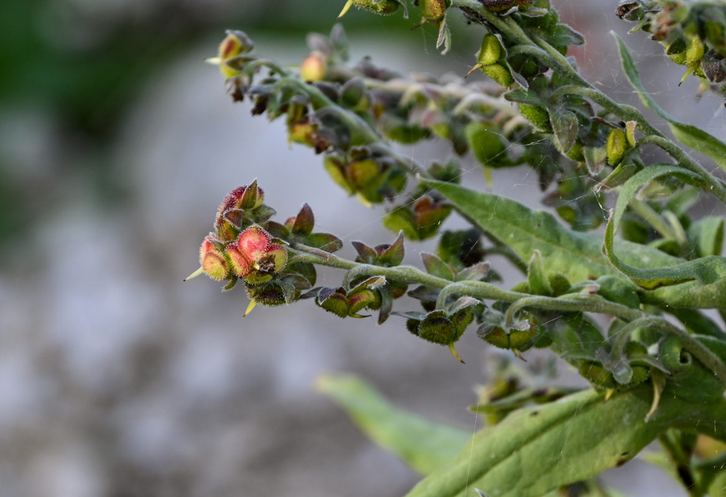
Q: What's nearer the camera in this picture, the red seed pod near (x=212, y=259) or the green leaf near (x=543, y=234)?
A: the red seed pod
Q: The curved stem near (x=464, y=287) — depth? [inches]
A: 7.5 inches
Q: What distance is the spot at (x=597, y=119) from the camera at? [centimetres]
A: 19.5 centimetres
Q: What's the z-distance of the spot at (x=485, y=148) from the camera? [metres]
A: 0.245 metres
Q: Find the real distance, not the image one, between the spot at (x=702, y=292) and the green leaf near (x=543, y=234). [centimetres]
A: 3.5 centimetres
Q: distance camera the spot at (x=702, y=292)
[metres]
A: 0.193 metres
